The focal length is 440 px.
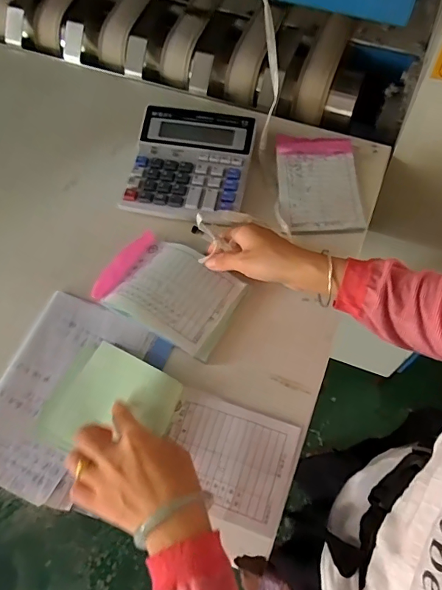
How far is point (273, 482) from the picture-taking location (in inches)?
16.86

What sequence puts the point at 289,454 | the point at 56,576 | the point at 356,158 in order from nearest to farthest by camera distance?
the point at 289,454 < the point at 356,158 < the point at 56,576

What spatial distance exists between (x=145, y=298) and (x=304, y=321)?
18.3cm

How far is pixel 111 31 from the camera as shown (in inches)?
28.29

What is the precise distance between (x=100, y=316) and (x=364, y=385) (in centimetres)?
102.2

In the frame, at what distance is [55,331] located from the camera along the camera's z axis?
20.24 inches

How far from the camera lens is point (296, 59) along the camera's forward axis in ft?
2.216

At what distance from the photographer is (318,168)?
587mm

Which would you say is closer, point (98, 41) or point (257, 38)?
point (257, 38)

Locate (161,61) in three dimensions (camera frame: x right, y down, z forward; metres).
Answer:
(-0.096, -0.375, 0.710)

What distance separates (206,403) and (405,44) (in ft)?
1.951

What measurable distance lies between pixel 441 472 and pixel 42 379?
1.313 feet

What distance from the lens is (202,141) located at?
0.603 meters

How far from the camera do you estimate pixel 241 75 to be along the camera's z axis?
668 mm

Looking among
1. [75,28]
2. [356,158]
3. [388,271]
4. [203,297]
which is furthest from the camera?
[75,28]

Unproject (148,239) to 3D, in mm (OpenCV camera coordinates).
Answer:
(-89, -69, 546)

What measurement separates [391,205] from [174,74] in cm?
40.4

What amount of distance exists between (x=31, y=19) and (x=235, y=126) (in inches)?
17.60

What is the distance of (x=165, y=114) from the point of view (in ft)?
2.016

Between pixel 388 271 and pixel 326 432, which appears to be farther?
pixel 326 432

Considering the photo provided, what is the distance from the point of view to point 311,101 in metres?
0.649

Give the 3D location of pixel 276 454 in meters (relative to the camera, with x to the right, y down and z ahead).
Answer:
(0.056, 0.160, 0.440)

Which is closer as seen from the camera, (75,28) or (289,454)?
(289,454)
